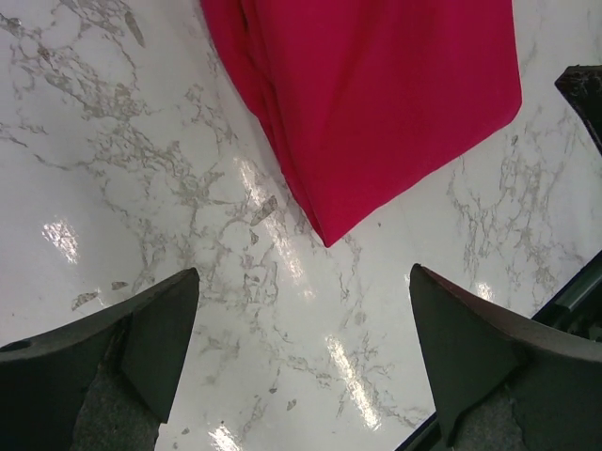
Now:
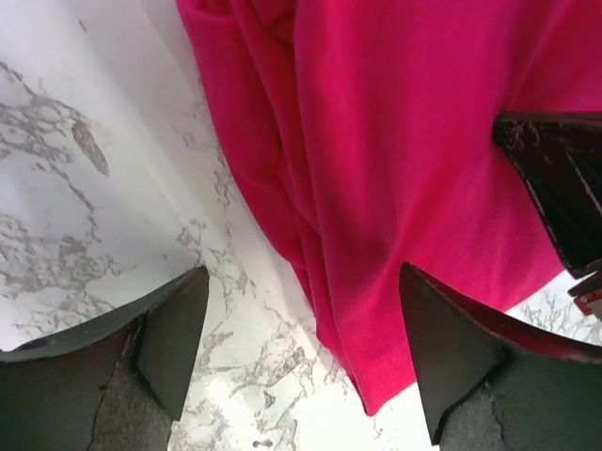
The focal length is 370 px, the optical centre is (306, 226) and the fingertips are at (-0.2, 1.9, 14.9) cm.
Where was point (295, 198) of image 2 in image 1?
[258, 60]
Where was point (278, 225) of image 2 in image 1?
[249, 86]
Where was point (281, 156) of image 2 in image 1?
[247, 32]
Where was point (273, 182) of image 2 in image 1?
[243, 54]
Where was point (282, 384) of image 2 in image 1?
[262, 226]
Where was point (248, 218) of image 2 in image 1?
[230, 87]
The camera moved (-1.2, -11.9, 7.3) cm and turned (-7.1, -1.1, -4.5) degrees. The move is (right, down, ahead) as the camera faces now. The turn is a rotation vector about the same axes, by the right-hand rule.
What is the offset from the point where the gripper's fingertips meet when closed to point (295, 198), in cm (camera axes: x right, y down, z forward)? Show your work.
Same point in image 1: (258, 60)
Lens distortion: small
Corrected for the turn = (258, 60) rotated by (7.1, 1.1, 4.5) degrees = (278, -1)
Shift in y = -1 - 198 = -199 px
Pixels from centre = -1 - 226 = -227 px
Depth = (focal length · move down - pixels from centre · move ahead) / shift = (370 · (-11.9) - (-227) · 7.3) / (-199) = (-4403 - (-1657.1)) / (-199) = -2745.9 / (-199) = 13.8 cm
Right of the camera = (x - centre x) · depth / focal length = (295 - 306) · 13.8 / 370 = -0.4 cm
Down from the camera = (y - centre y) · depth / focal length = (198 - 226) · 13.8 / 370 = -1.0 cm
Offset = (right, down, depth) - fingertips = (-0.4, -1.0, 13.8) - (-0.2, 1.9, 14.9) = (-0.2, -2.9, -1.1) cm
Between the fingers? no
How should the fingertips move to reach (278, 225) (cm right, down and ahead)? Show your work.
Same point in image 1: (249, 86)
Lens distortion: small
Corrected for the turn = (249, 86) rotated by (7.1, 1.1, 4.5) degrees = (267, 27)
Shift in y = 27 - 225 = -198 px
Pixels from centre = 27 - 226 = -199 px
Depth = (focal length · move down - pixels from centre · move ahead) / shift = (370 · (-11.9) - (-199) · 7.3) / (-198) = (-4403 - (-1452.7)) / (-198) = -2950.3 / (-198) = 14.9 cm
Right of the camera = (x - centre x) · depth / focal length = (278 - 306) · 14.9 / 370 = -1.1 cm
Down from the camera = (y - centre y) · depth / focal length = (225 - 226) · 14.9 / 370 = 0.0 cm
Offset = (right, down, depth) - fingertips = (-1.1, 0.0, 14.9) - (-0.2, 1.9, 14.9) = (-0.9, -1.9, 0.0) cm
Between the fingers? maybe
